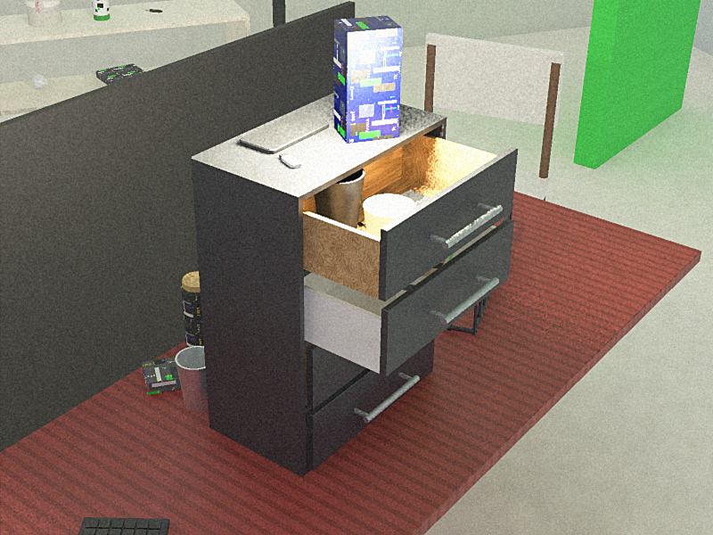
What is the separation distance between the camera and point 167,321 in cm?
253.9

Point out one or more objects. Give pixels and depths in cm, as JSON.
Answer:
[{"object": "plug", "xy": [290, 160], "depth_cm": 154.3}, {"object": "phone", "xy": [284, 133], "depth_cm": 162.9}]

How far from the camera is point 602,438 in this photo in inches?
113.02

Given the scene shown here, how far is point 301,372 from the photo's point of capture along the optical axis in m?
1.606

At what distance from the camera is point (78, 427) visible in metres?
1.810

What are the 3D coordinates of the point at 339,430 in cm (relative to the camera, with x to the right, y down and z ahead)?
(-2.8, 26.6, 173.3)

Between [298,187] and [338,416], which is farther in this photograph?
[338,416]

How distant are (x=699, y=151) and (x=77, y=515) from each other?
3.608m

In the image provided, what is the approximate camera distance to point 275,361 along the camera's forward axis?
163.1cm

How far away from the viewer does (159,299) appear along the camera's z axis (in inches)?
98.06

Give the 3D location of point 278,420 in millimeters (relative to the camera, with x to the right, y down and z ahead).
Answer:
(-124, 244, 1687)

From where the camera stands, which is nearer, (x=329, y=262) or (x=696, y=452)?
(x=329, y=262)

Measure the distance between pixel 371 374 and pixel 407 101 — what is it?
11.176ft

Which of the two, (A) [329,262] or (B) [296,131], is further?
(B) [296,131]

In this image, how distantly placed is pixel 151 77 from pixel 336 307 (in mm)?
949

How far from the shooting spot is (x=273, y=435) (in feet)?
5.616

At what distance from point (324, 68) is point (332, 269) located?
132.5cm

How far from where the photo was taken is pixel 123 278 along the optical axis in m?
2.373
